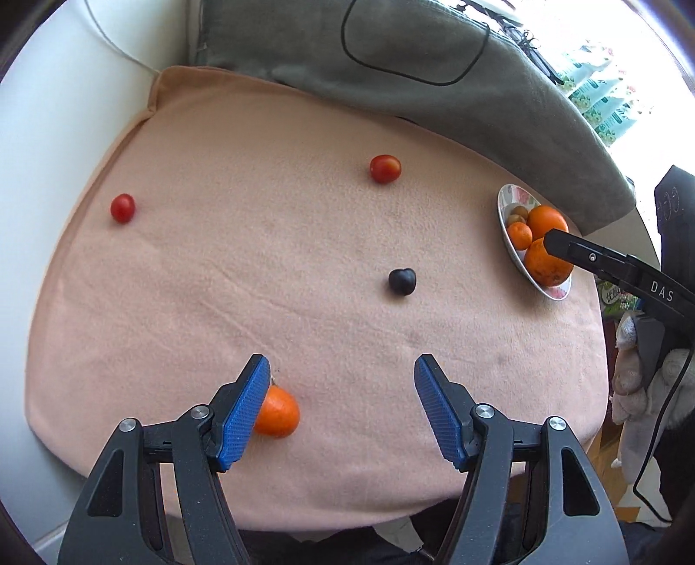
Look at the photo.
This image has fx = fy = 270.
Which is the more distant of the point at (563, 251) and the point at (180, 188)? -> The point at (180, 188).
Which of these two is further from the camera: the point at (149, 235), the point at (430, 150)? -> The point at (430, 150).
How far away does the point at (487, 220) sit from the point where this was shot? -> 0.303 m.
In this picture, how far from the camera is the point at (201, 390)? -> 0.156 m.
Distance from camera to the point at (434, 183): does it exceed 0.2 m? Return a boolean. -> True
